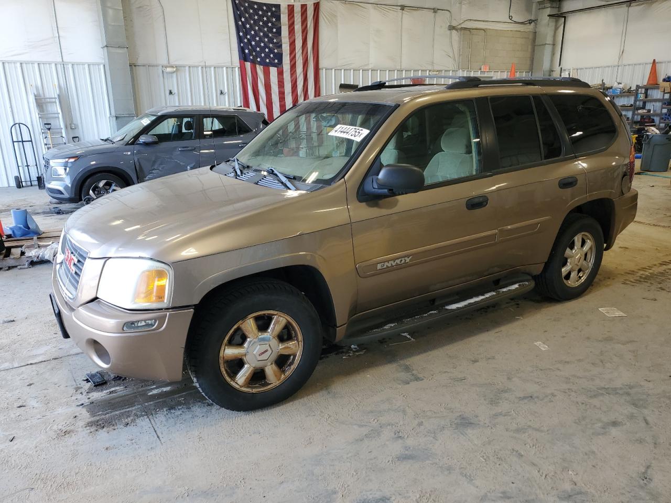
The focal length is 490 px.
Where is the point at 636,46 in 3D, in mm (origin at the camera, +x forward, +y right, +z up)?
(15984, 9762, 6664)

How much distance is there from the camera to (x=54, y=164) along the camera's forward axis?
7750mm

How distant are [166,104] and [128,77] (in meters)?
1.27

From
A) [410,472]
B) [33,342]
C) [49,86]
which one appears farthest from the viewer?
[49,86]

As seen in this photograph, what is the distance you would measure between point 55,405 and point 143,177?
5842 mm

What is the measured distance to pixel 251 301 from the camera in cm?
259

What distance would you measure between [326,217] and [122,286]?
1106mm

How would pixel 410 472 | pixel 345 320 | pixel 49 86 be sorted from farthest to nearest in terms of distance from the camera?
pixel 49 86 → pixel 345 320 → pixel 410 472

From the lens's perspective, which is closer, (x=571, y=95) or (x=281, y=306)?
(x=281, y=306)

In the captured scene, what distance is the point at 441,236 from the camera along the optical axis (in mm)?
3178

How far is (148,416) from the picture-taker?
2.80m

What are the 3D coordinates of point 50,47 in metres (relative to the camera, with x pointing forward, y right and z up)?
(11.34, -6.57, 4.69)

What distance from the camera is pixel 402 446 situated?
252 cm

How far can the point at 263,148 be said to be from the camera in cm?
364

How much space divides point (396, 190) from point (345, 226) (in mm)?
351

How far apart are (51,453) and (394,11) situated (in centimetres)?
1598

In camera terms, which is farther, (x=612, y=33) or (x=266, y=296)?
(x=612, y=33)

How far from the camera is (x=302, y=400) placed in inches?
116

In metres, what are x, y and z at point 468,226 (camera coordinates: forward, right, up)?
(3.29, 0.89, 0.17)

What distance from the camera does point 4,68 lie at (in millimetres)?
11008

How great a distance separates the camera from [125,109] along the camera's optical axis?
11.9m

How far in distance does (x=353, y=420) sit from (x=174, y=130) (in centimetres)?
690

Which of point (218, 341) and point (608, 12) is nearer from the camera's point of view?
point (218, 341)
